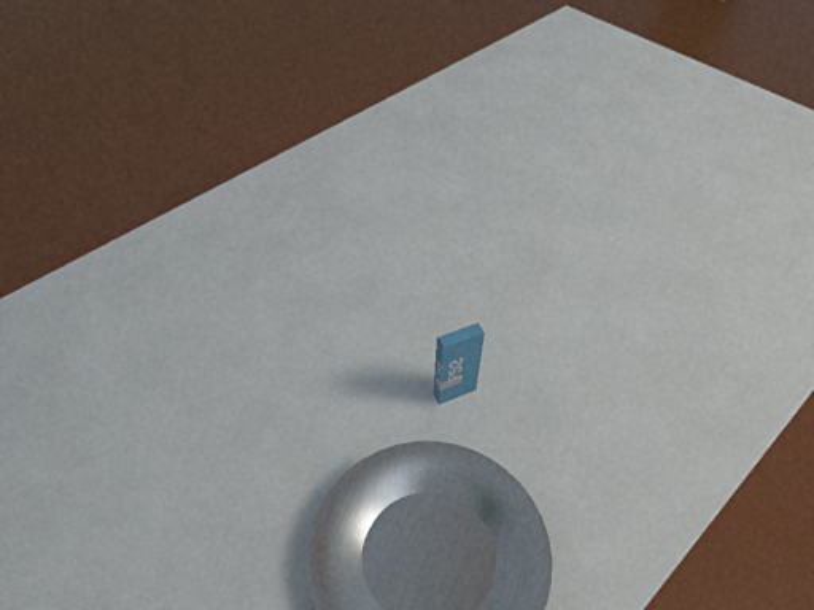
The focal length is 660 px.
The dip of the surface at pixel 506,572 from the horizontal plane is 26°.
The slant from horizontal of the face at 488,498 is 20°.
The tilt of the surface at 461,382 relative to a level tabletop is 90°.
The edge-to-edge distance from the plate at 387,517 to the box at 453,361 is 4.0 cm.
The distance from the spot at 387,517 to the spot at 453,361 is 12.0 cm.
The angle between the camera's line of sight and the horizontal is 50°.
